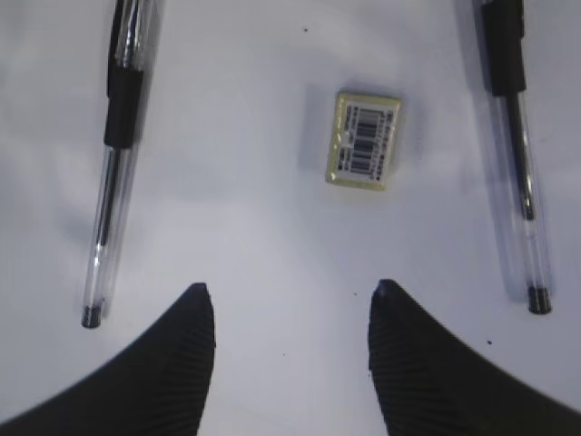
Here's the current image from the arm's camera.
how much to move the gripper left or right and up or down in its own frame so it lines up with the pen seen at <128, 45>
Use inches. left 2.2, up 2.3
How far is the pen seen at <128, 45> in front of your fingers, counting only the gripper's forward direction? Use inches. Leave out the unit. 2.8
